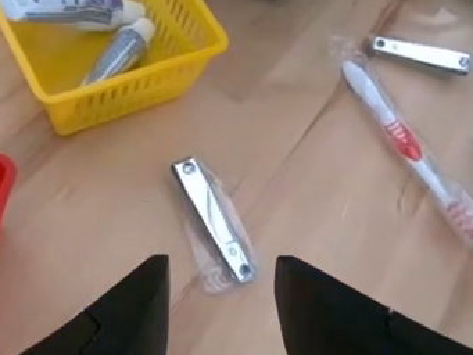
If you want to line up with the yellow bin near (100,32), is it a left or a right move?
For the yellow bin near (100,32), it's left.
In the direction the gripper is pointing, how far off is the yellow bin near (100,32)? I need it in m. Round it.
About 0.23 meters, forward only.
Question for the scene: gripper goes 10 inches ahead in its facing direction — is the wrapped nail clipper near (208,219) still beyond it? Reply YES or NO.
NO
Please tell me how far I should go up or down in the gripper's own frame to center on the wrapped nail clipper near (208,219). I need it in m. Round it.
You'd move 0.04 meters down.
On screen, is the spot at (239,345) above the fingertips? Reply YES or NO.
NO.
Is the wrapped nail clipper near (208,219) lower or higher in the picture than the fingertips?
In the picture, the wrapped nail clipper near (208,219) appears higher than the fingertips.
